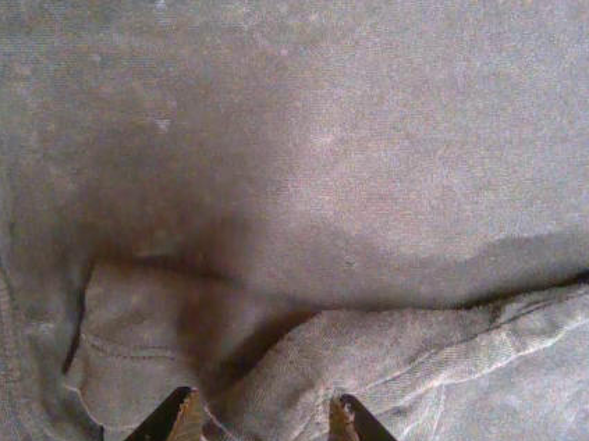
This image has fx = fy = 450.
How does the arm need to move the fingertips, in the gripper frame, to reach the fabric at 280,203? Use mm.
Right 5 millimeters, up 23 millimeters, forward 63 millimeters
